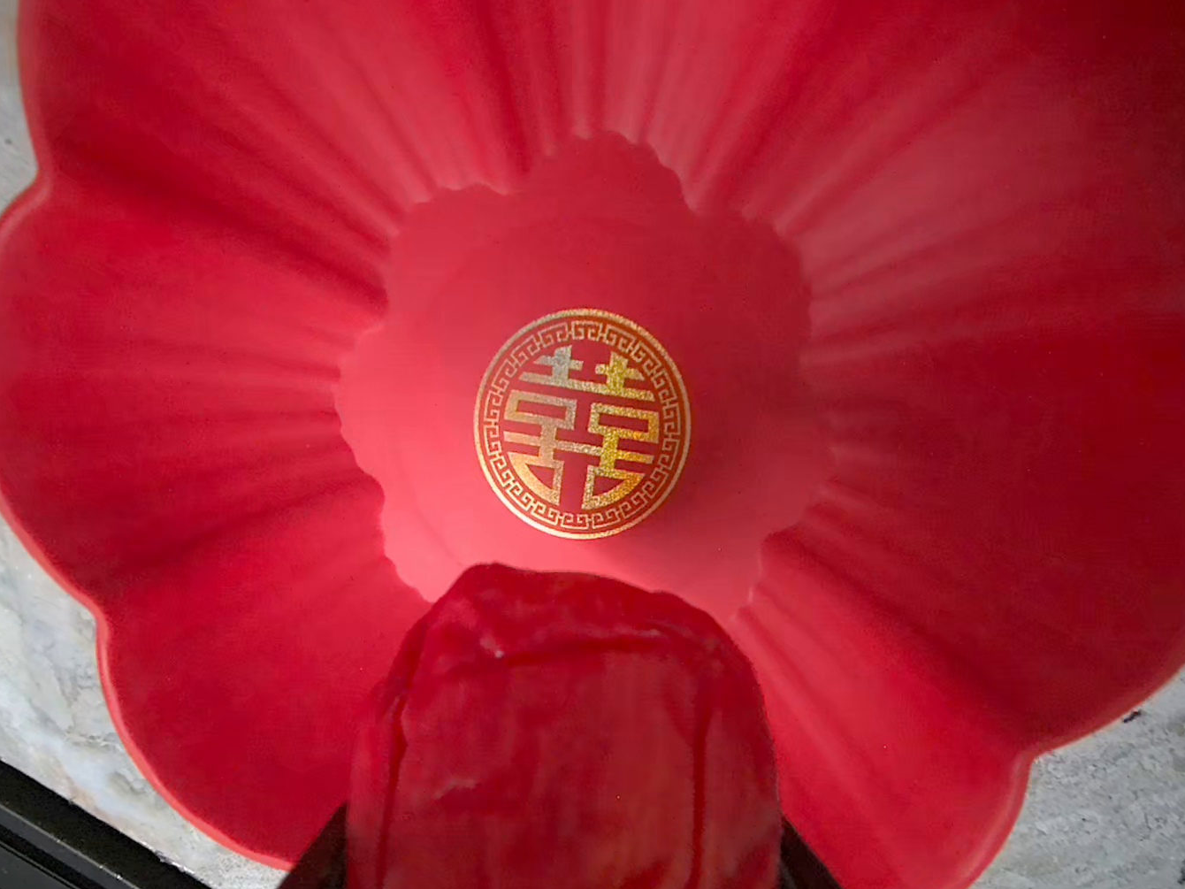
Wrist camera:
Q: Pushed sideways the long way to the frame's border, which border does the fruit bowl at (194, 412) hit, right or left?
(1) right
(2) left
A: 1
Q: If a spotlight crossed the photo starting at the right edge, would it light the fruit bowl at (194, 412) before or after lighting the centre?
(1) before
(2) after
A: 2
